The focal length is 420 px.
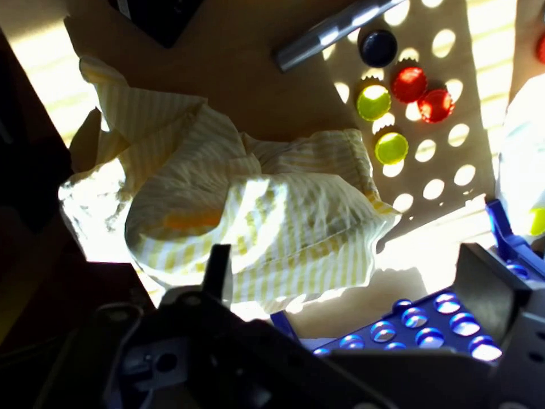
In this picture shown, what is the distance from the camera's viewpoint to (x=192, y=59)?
349 mm

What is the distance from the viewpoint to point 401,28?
363 millimetres

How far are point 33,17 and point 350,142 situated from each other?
279mm

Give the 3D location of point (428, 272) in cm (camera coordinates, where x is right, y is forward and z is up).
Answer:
(18.3, 49.2, -8.0)

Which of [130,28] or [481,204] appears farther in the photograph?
[481,204]

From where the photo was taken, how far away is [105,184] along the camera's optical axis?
373 millimetres

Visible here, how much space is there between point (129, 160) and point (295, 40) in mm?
175

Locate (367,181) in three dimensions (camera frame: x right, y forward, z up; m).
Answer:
(0.082, 0.361, 0.020)

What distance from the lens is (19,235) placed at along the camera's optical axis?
1170 mm

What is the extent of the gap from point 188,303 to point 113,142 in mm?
287

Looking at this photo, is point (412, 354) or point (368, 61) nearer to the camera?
point (412, 354)

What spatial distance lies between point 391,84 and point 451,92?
0.199ft

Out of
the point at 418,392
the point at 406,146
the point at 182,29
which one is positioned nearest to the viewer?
the point at 418,392

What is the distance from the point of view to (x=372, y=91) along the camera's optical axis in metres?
0.379

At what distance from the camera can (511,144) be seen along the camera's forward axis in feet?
1.384

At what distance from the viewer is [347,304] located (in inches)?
19.47

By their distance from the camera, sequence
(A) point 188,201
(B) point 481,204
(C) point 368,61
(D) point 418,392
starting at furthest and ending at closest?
(B) point 481,204, (C) point 368,61, (A) point 188,201, (D) point 418,392

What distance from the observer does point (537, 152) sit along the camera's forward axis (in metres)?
0.418

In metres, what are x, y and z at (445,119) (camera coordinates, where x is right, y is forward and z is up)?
(0.168, 0.406, 0.083)

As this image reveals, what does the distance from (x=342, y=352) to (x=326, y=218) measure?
142 mm

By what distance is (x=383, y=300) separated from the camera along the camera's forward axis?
50.1 cm

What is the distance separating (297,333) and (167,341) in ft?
1.357
